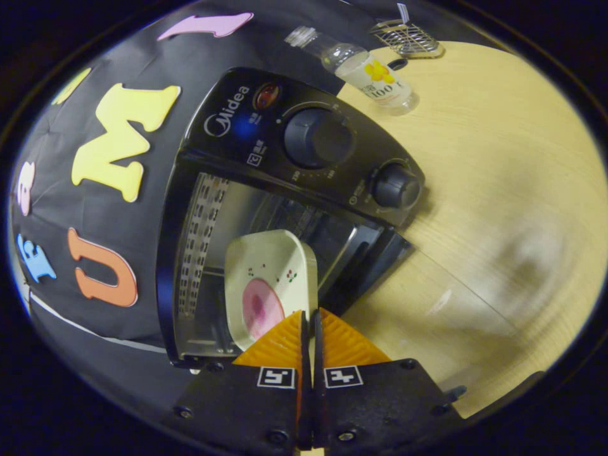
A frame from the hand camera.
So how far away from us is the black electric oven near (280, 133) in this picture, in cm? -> Around 9.0 cm.
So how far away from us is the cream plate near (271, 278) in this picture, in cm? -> Around 18.8 cm.
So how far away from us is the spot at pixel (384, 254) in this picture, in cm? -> Around 17.8 cm.
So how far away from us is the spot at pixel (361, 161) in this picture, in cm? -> Around 11.8 cm.
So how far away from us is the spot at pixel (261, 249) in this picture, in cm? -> Around 19.9 cm.
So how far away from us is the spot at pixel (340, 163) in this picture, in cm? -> Around 10.3 cm.
